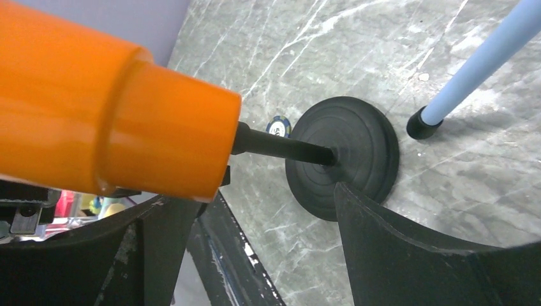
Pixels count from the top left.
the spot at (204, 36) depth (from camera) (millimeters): 496
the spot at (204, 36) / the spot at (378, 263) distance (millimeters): 502
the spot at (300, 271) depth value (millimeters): 282
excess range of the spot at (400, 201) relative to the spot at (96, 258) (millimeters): 151
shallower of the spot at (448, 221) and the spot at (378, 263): spot at (378, 263)
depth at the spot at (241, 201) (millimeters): 366
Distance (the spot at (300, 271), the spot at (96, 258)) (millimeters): 246
